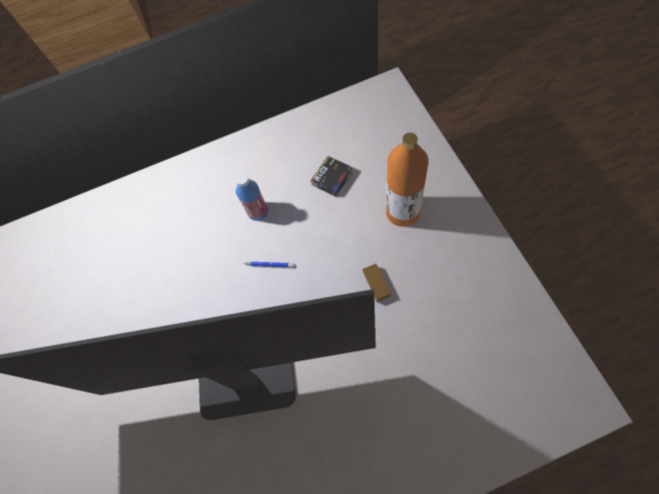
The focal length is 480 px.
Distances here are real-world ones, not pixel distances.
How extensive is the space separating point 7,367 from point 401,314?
773 mm

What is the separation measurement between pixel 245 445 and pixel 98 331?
469mm

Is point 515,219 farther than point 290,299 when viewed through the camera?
Yes

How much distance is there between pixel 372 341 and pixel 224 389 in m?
0.375

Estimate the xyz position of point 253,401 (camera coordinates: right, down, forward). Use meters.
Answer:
(-0.171, 0.346, 1.068)

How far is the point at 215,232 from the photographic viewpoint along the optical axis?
4.139 feet

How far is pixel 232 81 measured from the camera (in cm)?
143.7

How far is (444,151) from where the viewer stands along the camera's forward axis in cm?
129.6

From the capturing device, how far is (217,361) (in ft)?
2.751

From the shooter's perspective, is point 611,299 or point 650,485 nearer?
point 650,485

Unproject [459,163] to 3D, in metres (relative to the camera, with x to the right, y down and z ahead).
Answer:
(0.347, -0.224, 1.276)

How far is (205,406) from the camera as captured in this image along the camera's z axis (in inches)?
42.28

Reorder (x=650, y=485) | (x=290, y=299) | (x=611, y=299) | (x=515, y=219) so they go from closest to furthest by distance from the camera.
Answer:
(x=290, y=299) → (x=650, y=485) → (x=611, y=299) → (x=515, y=219)

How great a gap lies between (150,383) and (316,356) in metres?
0.353

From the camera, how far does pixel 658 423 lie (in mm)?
1528

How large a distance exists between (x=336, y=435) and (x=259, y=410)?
0.180 meters

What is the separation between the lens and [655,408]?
1.546 m

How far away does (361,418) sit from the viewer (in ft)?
3.417

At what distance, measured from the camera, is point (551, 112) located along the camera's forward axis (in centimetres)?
204.1

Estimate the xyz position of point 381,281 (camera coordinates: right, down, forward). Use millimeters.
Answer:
(125, 84, 1140)

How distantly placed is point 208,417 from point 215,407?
2.5cm

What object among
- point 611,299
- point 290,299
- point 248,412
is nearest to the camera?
point 248,412

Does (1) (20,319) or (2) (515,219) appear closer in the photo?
(1) (20,319)
